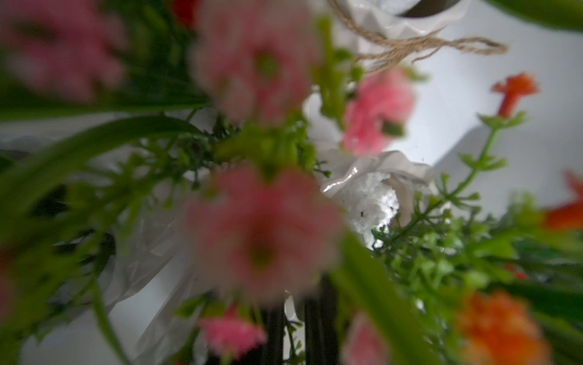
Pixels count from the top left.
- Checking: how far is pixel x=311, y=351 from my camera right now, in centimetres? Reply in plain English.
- The z-distance from the camera to pixel x=311, y=351 is 5.9 centimetres.
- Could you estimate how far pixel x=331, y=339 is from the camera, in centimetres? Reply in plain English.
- Looking through the camera, pixel x=331, y=339 is about 5.8 centimetres away.
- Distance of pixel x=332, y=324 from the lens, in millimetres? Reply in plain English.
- The depth of pixel x=332, y=324 is 60 millimetres.
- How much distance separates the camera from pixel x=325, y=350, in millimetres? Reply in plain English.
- From the lens, pixel x=325, y=350 is about 56 millimetres away.
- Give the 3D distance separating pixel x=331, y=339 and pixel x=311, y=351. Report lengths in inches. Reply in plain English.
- The actual distance between pixel x=331, y=339 and pixel x=311, y=351 is close to 0.3 inches.
